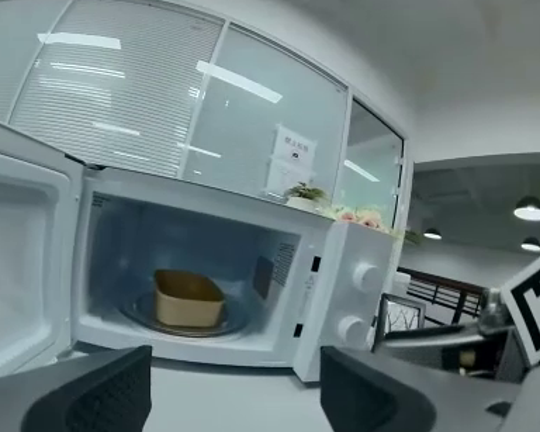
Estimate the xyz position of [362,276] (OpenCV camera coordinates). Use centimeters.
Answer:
(12.2, 7.6, 26.5)

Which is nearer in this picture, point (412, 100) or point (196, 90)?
point (196, 90)

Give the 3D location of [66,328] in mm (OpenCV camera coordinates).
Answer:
(-246, 131, 164)

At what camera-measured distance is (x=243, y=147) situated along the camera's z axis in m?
1.285

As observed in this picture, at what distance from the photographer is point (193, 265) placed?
48.7cm

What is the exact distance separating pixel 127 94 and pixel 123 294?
1.164 meters

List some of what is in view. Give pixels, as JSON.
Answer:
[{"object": "glass turntable", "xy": [142, 317]}]

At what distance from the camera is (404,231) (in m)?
2.094

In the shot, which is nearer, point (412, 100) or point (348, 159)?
point (348, 159)

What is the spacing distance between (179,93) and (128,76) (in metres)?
0.309

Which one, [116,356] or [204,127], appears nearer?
[116,356]

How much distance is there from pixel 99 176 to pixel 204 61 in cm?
135.1

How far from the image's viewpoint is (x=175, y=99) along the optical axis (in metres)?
1.084

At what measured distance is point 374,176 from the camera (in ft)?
6.521

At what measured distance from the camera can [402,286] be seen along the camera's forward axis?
0.460 meters

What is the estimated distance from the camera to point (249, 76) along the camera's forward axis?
1316 millimetres

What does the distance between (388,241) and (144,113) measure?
1.255m

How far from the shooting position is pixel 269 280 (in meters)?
0.362
